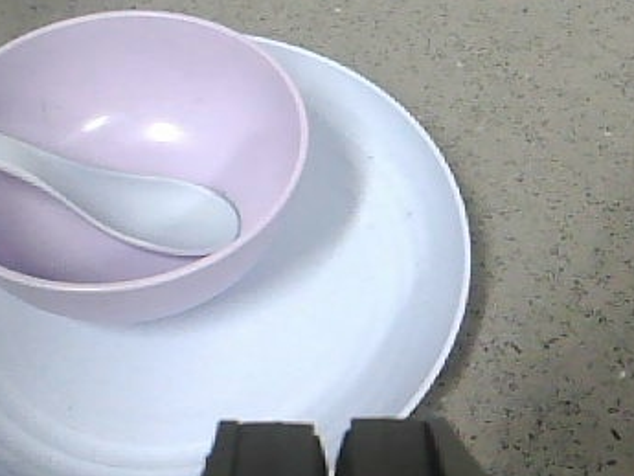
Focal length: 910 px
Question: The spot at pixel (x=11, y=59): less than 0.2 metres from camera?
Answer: nope

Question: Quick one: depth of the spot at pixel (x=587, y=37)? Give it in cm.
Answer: 45.0 centimetres

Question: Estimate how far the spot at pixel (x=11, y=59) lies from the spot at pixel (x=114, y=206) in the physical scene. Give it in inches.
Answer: 2.7 inches

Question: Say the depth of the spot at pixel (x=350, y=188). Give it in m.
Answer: 0.376 metres

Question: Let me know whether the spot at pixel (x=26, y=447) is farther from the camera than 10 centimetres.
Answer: yep

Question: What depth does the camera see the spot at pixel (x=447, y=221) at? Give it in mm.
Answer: 348 millimetres

